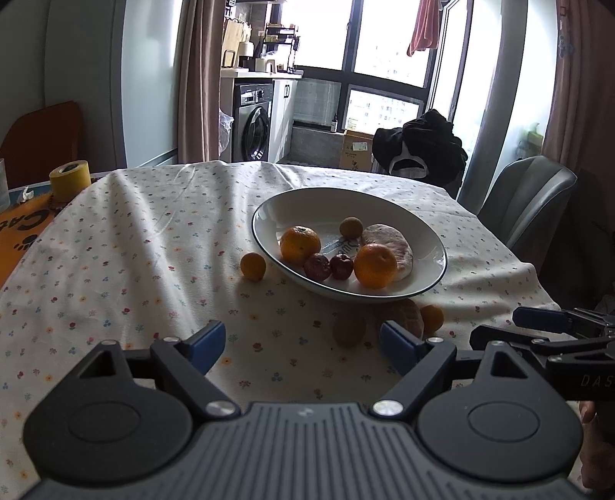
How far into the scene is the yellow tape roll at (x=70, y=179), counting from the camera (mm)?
349 mm

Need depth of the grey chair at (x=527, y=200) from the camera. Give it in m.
0.896 m

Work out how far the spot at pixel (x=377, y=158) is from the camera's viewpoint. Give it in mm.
1238 mm

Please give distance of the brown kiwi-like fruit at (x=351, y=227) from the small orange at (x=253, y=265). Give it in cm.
13.0 cm

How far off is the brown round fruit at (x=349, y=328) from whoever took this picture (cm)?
21.7 cm

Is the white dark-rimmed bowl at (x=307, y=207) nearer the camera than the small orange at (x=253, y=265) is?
no

